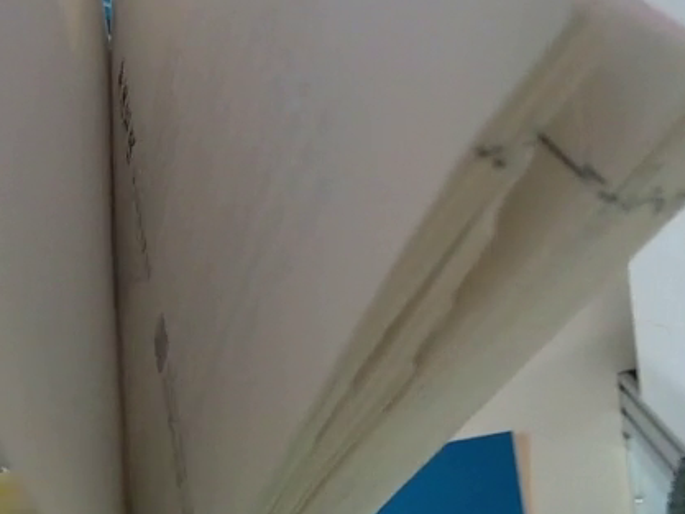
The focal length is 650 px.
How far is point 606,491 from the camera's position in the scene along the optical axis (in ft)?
2.38

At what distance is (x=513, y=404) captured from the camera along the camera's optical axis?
2.307 feet

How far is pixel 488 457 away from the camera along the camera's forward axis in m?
0.71

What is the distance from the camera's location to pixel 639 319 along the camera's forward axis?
0.61m

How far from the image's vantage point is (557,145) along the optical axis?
0.163ft

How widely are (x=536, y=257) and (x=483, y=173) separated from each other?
0.01 m

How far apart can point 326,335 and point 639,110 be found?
0.03 m

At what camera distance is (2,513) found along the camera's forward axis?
2.93 inches

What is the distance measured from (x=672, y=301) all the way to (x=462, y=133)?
0.54 meters

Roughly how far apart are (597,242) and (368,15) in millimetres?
28

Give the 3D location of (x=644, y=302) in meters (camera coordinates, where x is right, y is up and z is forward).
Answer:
(0.282, -0.043, 0.582)

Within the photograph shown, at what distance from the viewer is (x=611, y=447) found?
0.71 meters

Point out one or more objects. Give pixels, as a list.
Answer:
- fanned pages (357,191)

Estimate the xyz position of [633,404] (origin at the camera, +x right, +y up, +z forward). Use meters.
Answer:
(0.306, -0.156, 0.658)

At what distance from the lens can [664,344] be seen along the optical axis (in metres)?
0.55
